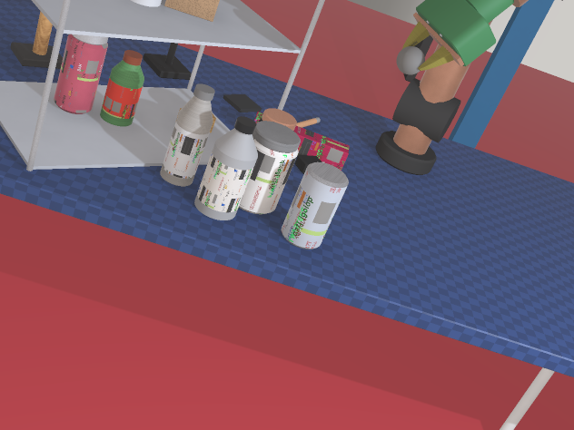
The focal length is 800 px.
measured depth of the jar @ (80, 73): 1.3 m
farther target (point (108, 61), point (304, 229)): point (108, 61)
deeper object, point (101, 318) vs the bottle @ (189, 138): point (101, 318)
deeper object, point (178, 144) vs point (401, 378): point (401, 378)
